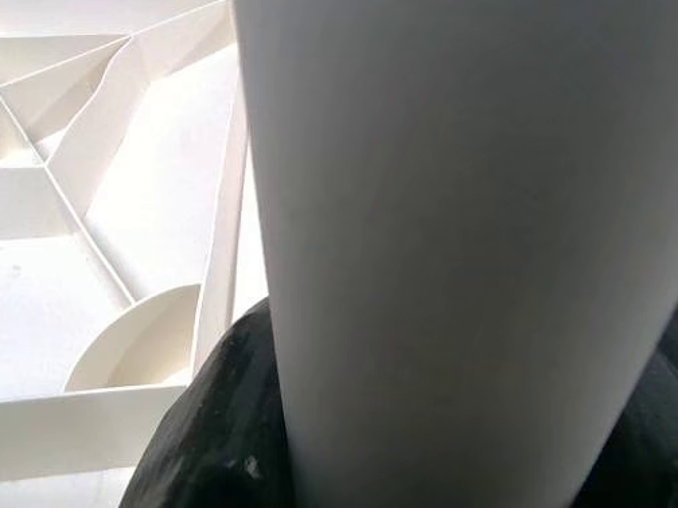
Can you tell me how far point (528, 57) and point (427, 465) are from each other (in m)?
0.038

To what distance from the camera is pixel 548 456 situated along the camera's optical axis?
0.052 meters

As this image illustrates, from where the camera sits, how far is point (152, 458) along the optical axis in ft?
0.199

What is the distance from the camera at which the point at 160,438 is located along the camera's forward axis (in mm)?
63

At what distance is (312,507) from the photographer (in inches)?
2.50

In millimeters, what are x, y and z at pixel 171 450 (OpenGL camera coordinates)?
(-18, -21, -58)

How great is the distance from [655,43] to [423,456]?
0.041m

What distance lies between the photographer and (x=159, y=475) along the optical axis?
0.189ft

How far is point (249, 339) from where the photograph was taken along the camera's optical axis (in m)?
0.067

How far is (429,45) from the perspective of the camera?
0.133 ft

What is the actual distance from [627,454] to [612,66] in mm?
39

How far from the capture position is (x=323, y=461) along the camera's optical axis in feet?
0.191

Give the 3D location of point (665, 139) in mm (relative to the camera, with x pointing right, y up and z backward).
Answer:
(26, 9, -43)

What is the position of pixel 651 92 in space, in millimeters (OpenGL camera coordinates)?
(24, 12, -40)

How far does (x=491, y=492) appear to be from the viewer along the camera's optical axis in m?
0.054
